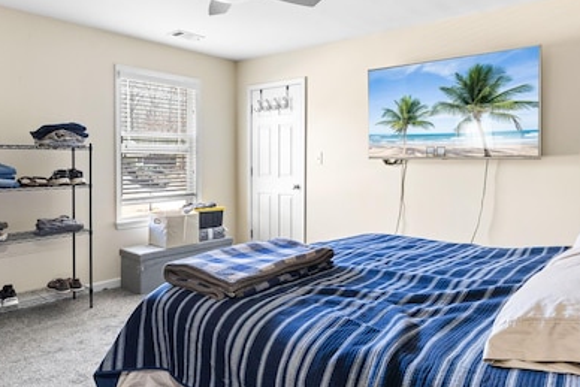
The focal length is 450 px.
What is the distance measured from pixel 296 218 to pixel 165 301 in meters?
3.22

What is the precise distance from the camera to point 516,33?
348cm

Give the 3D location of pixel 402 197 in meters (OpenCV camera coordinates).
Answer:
(1.08, 0.04, 4.25)

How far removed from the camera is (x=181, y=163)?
5.15 metres

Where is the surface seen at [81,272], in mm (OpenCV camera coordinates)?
(-1934, 728, 4377)

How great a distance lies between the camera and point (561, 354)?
1.12 m

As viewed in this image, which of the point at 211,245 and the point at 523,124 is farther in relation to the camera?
the point at 211,245

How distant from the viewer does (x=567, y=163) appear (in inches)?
131

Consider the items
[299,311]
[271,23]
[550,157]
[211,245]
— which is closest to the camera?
[299,311]

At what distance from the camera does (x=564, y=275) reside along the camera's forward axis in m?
1.30

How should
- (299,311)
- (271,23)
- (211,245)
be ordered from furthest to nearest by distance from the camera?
(211,245) → (271,23) → (299,311)

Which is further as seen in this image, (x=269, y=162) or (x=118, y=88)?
(x=269, y=162)

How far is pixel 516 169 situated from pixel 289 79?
8.62 ft

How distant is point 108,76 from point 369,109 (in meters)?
2.56

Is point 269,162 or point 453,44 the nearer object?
point 453,44

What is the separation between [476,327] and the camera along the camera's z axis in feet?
4.79

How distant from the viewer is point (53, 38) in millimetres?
4020

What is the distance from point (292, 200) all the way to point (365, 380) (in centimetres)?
391

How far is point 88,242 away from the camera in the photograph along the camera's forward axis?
4.32m

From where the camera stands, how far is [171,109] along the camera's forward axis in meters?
4.98

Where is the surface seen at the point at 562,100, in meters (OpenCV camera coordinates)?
(2.10, -0.71, 3.30)

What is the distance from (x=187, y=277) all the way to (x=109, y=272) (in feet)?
9.66

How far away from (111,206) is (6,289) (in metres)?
1.23
